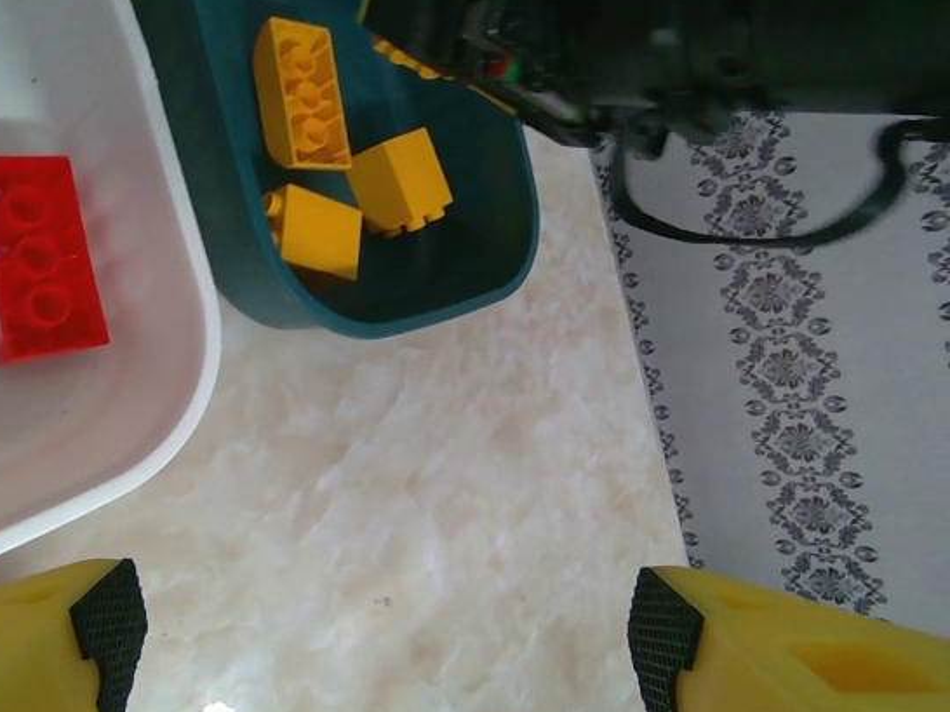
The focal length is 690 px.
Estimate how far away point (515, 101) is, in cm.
21.8
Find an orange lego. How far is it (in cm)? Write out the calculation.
Position in the image: (294, 58)
Opposite edges: (287, 19), (310, 167)
Size in the image = √((310 - 287)² + (167 - 19)²) = 150 px
Real size ≈ 6.4 cm
Depth = focal length × real size / size in the image = 690 × 6.4 / 150 = 29.4 cm
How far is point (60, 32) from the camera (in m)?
0.223
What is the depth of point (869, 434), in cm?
48.9
